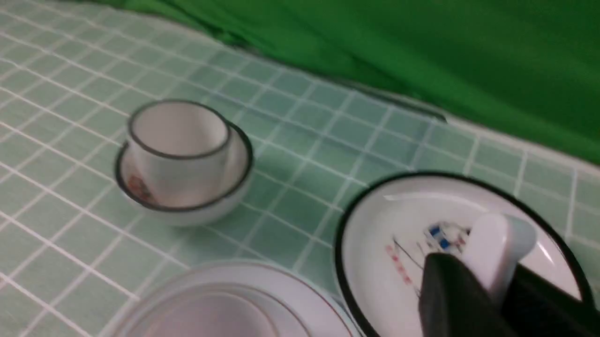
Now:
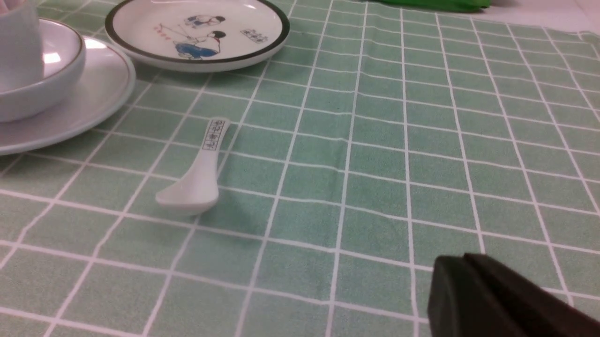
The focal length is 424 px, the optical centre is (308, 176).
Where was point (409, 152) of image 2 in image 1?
out of view
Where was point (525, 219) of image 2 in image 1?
out of view
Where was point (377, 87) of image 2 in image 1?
out of view
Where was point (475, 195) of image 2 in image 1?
out of view
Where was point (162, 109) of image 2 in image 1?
out of view
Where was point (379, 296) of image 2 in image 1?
out of view
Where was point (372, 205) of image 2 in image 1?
out of view
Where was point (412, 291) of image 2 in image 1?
out of view
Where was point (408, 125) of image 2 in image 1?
out of view
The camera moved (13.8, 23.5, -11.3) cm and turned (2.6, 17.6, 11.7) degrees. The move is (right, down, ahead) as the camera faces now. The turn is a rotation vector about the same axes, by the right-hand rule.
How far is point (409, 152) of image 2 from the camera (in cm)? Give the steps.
In image 1: out of view, so can't triangulate
Estimated depth ≈ 36.0 cm
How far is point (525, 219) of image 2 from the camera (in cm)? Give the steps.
In image 1: out of view, so can't triangulate
Estimated depth ≈ 31.4 cm
